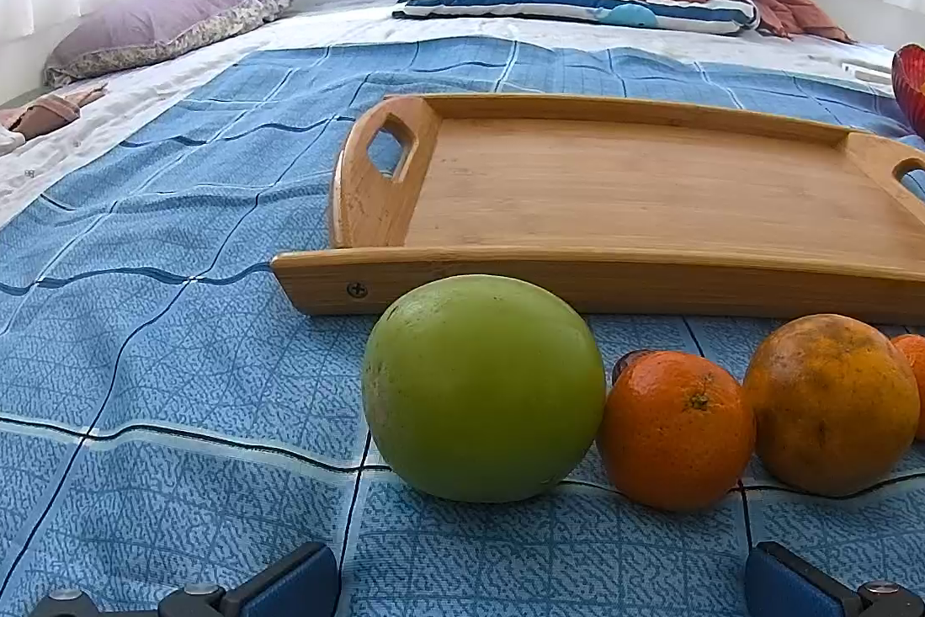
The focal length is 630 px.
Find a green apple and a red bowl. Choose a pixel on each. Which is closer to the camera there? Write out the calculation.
Green apple: pixel (480, 373), depth ≈ 13.7 cm
Red bowl: pixel (915, 65), depth ≈ 56.1 cm
Compare the depths: 13.7 < 56.1
Closer: green apple
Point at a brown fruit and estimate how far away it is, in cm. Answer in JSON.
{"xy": [831, 391], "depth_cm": 15.4}
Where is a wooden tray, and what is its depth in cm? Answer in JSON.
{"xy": [620, 205], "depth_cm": 30.4}
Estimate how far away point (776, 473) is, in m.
0.17
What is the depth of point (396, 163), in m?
0.34
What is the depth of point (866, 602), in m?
0.09
